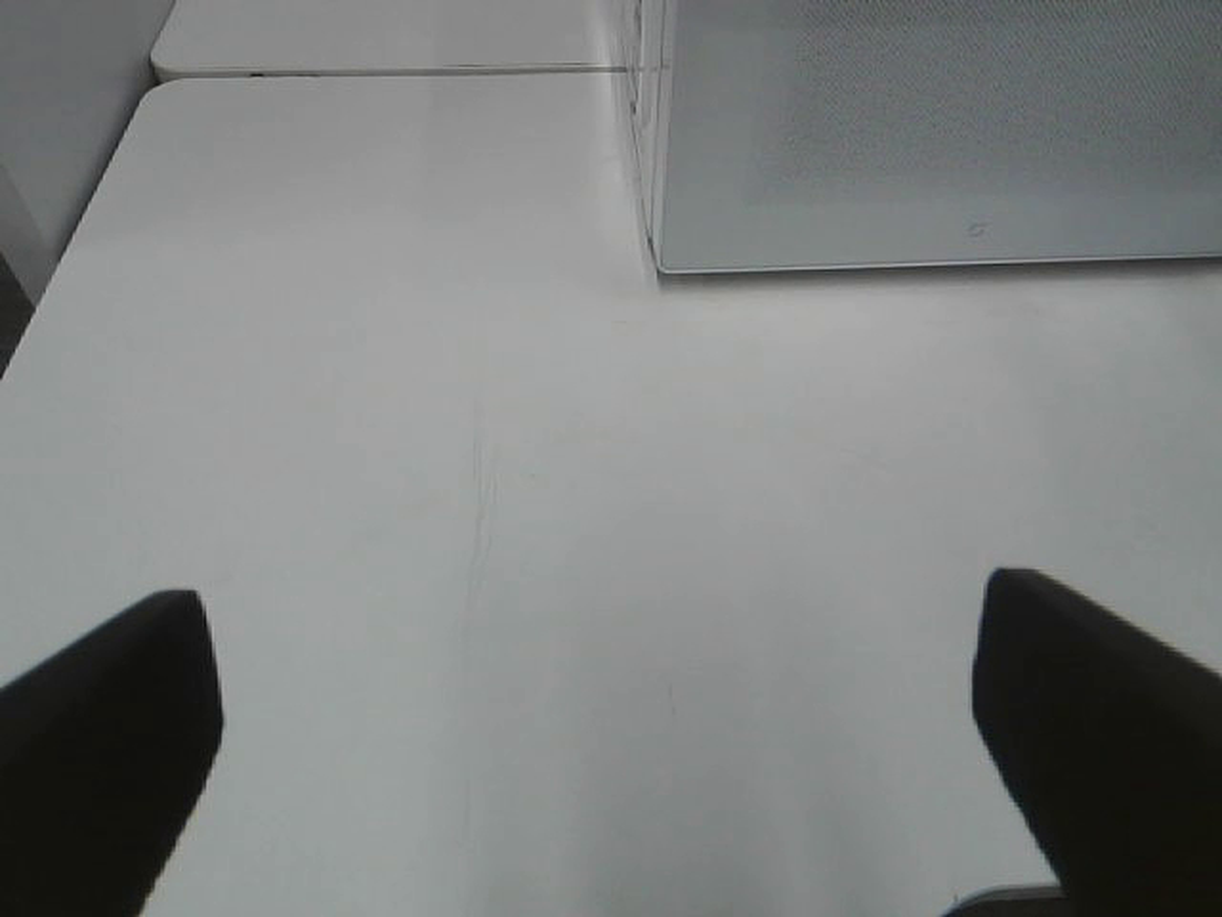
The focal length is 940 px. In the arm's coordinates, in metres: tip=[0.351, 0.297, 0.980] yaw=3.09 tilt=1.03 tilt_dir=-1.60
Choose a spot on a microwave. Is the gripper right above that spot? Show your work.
Microwave: at (812, 132)
Going straight down, the gripper lands: below the picture
Error right in the picture ≈ 0.104 m
Error up in the picture ≈ 0.366 m
Picture right, in the arm's axes = (cos(yaw), sin(yaw)) = (cos(3.09), sin(3.09)) = (-0.999, 0.052)
Picture up, in the arm's axes = (-sin(yaw), cos(yaw)) = (-0.052, -0.999)
Move = error right × picture right + error up × picture up = 0.104 × (-0.999, 0.052) + 0.366 × (-0.052, -0.999) = (-0.123, -0.360) m
New position = tip + move = (0.351, 0.297) + (-0.123, -0.360) = (0.228, -0.063) m
Distance to move = √((-0.123)² + (-0.360)²) = 0.380 m
Lined up (within 0.02 m)? 0.380 ≥ 0.02, so no
